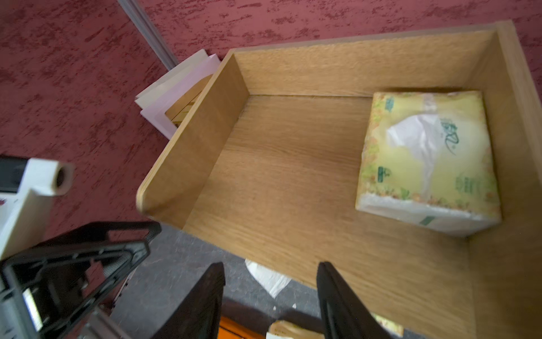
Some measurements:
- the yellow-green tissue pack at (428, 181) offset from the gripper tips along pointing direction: 7.4cm
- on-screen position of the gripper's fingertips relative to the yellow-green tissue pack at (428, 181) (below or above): Below
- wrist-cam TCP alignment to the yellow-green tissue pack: Right by 13.2cm, up by 0.7cm
